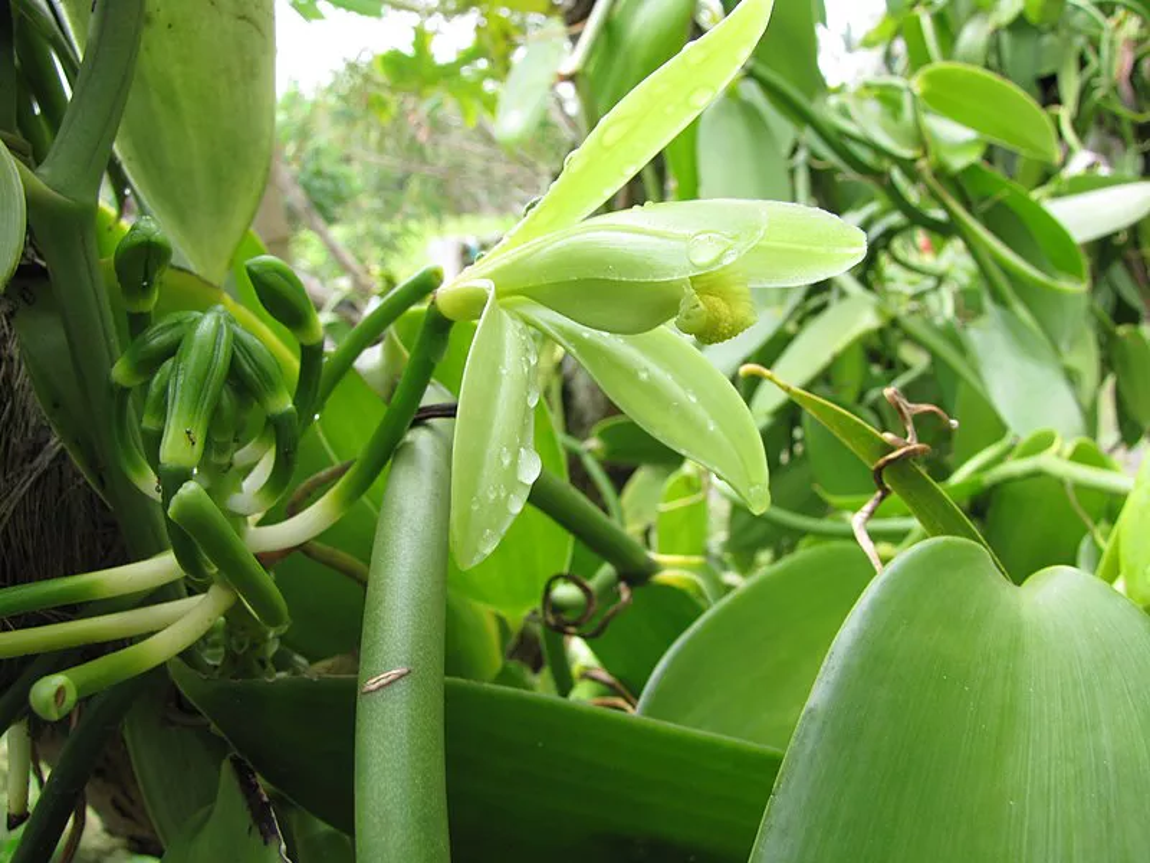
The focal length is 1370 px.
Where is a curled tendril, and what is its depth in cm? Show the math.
Location: (587, 612)
Edge pixels: (542, 607), (626, 607)
Size in pixels = 626 - 542 = 84 px
Physical size ≈ 1.9 cm
Depth = focal length × physical size / size in pixels = 1370 × 1.9 / 84 = 31.0 cm
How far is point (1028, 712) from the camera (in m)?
0.190
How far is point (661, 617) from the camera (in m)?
0.337
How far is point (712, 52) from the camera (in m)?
0.219
